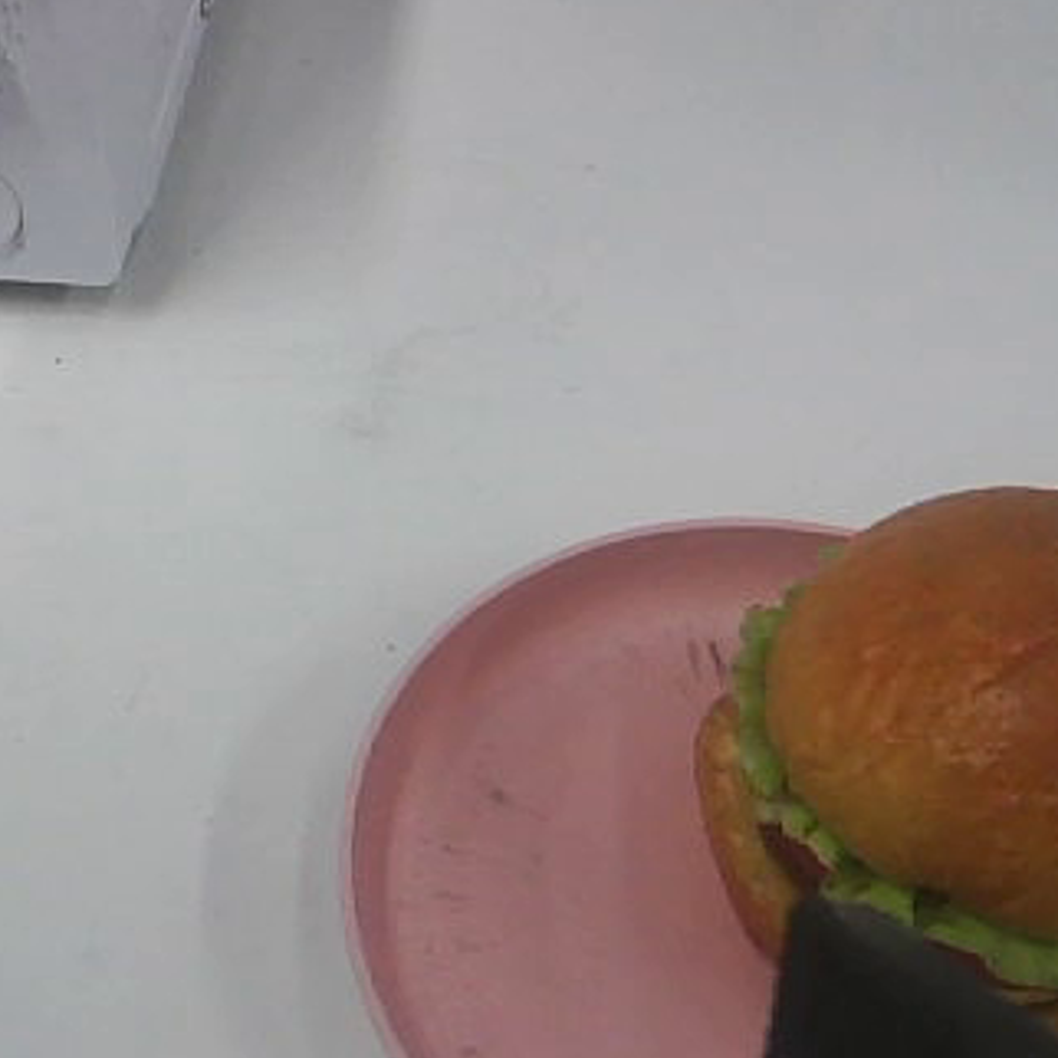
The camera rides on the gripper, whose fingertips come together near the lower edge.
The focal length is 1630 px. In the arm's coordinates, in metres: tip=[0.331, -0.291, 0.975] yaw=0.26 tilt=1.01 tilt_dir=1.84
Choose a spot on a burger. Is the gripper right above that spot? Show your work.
Burger: pixel (1033, 734)
Spot straight below the gripper: below the image
Gap right in the image ≈ 0.142 m
Gap up in the image ≈ 0.119 m
Image right, in the arm's axes = (cos(yaw), sin(yaw)) = (cos(0.26), sin(0.26)) = (0.966, 0.257)
Image up, in the arm's axes = (-sin(yaw), cos(yaw)) = (-0.257, 0.966)
Move = gap right × image right + gap up × image up = 0.142 × (0.966, 0.257) + 0.119 × (-0.257, 0.966) = (0.107, 0.151) m
New position = tip + move = (0.331, -0.291) + (0.107, 0.151) = (0.438, -0.140) m
Length of the move = √(0.107² + 0.151²) = 0.185 m
Lined up (within 0.02 m)? 0.185 ≥ 0.02, so no
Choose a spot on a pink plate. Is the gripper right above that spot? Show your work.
Pink plate: pixel (560, 892)
Spot straight below the gripper: below the image
Gap right in the image ≈ 0.069 m
Gap up in the image ≈ 0.137 m
Image right, in the arm's axes = (cos(yaw), sin(yaw)) = (cos(0.26), sin(0.26)) = (0.966, 0.257)
Image up, in the arm's axes = (-sin(yaw), cos(yaw)) = (-0.257, 0.966)
Move = gap right × image right + gap up × image up = 0.069 × (0.966, 0.257) + 0.137 × (-0.257, 0.966) = (0.031, 0.150) m
New position = tip + move = (0.331, -0.291) + (0.031, 0.150) = (0.362, -0.141) m
Length of the move = √(0.031² + 0.150²) = 0.153 m
Lined up (within 0.02 m)? 0.153 ≥ 0.02, so no
